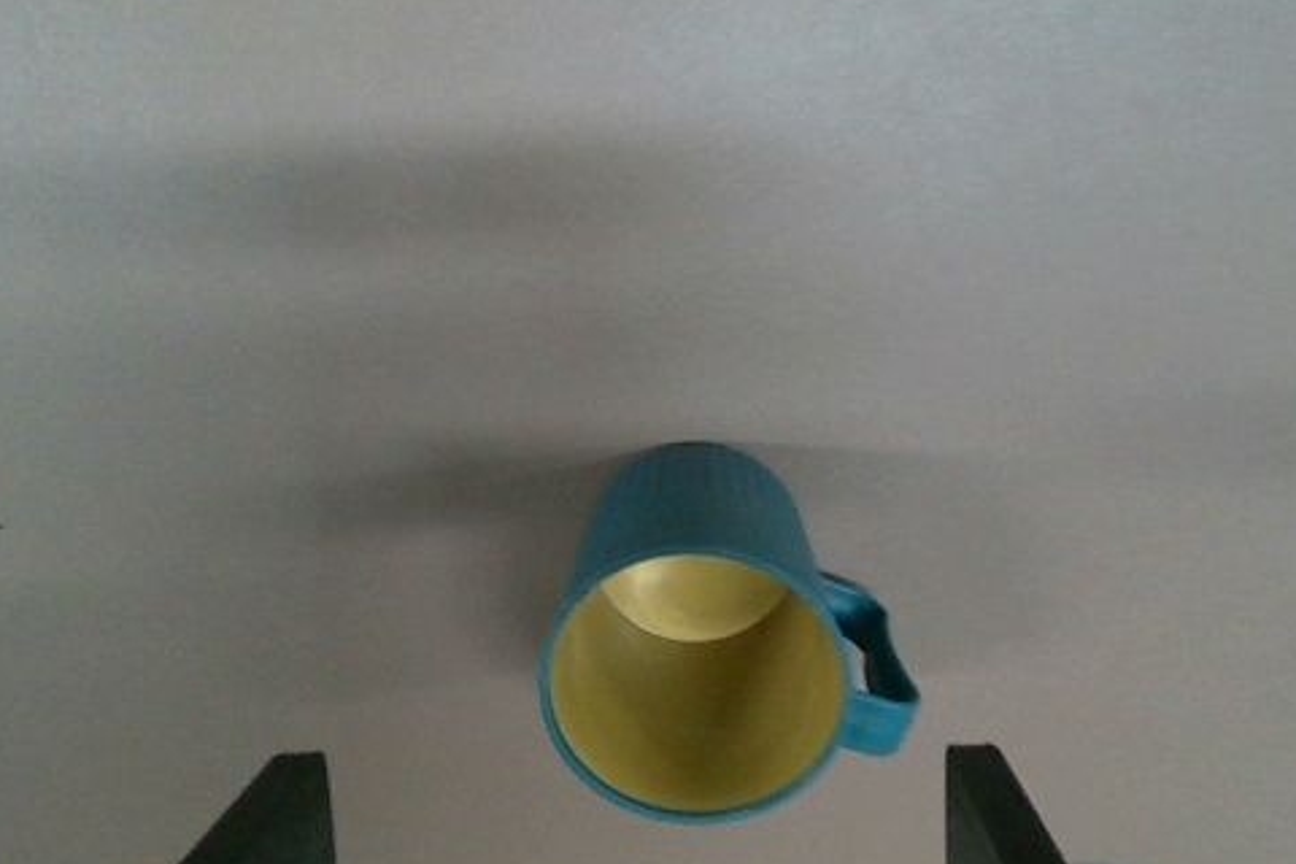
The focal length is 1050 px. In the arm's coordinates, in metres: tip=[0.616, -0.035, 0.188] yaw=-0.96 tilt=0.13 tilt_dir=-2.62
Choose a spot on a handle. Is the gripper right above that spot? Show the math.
Handle: at (881, 708)
Where the gripper would land: (679, 416)
Error right in the image ≈ 0.057 m
Error up in the image ≈ -0.065 m
Image right, in the arm's axes = (cos(yaw), sin(yaw)) = (cos(-0.96), sin(-0.96)) = (0.574, -0.819)
Image up, in the arm's axes = (-sin(yaw), cos(yaw)) = (0.819, 0.574)
Move = error right · image right + error up · image up = 0.057 · (0.574, -0.819) + (-0.065) · (0.819, 0.574) = (-0.021, -0.084) m
New position = tip + move = (0.616, -0.035) + (-0.021, -0.084) = (0.595, -0.119) m
Distance to move = √((-0.021)² + (-0.084)²) = 0.087 m
Lined up (within 0.02 m)? 0.087 ≥ 0.02, so no
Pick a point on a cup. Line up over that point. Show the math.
Cup: at (695, 681)
Where the gripper would land: (679, 416)
Error right in the image ≈ 0.004 m
Error up in the image ≈ -0.088 m
Image right, in the arm's axes = (cos(yaw), sin(yaw)) = (cos(-0.96), sin(-0.96)) = (0.574, -0.819)
Image up, in the arm's axes = (-sin(yaw), cos(yaw)) = (0.819, 0.574)
Move = error right · image right + error up · image up = 0.004 · (0.574, -0.819) + (-0.088) · (0.819, 0.574) = (-0.070, -0.054) m
New position = tip + move = (0.616, -0.035) + (-0.070, -0.054) = (0.546, -0.089) m
Distance to move = √((-0.070)² + (-0.054)²) = 0.088 m
Lined up to begin with (within 0.02 m)? 0.088 ≥ 0.02, so no
